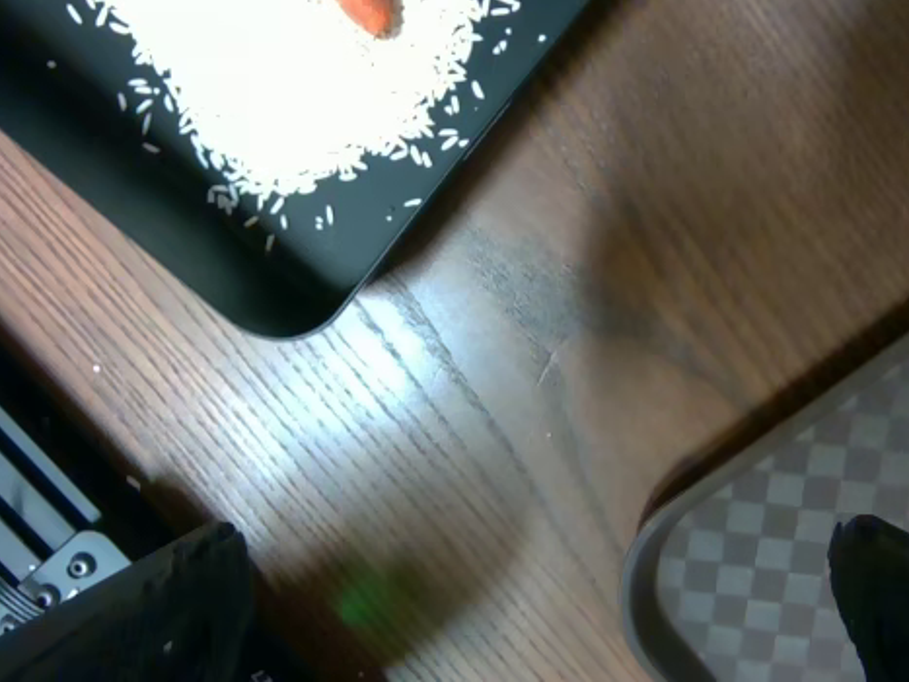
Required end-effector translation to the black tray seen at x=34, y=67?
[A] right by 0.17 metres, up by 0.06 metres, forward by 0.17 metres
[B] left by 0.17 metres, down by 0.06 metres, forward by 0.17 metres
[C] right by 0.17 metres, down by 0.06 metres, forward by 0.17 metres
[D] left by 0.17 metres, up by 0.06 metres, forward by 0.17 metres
D
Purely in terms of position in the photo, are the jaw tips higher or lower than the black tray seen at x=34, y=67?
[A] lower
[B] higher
A
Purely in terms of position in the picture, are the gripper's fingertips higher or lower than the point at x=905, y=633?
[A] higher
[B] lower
A
